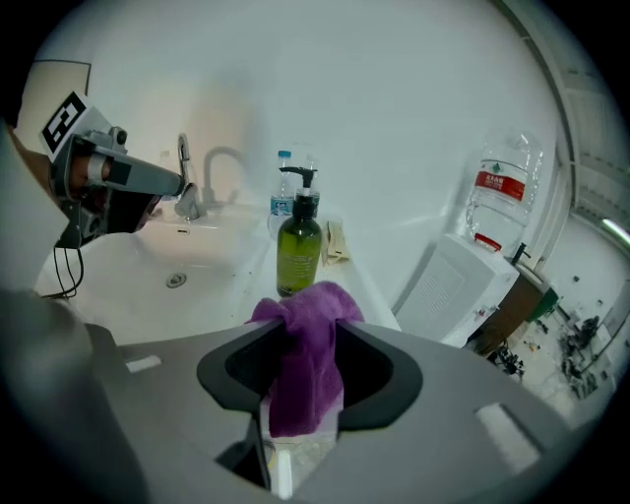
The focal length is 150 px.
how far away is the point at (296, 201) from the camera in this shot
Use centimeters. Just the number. 17.4
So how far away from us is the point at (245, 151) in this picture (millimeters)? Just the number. 386
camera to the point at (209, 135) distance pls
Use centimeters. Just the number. 34.3
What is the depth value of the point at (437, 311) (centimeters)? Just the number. 48.0
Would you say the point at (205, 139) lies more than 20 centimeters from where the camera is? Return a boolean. true
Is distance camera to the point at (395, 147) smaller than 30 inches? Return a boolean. true
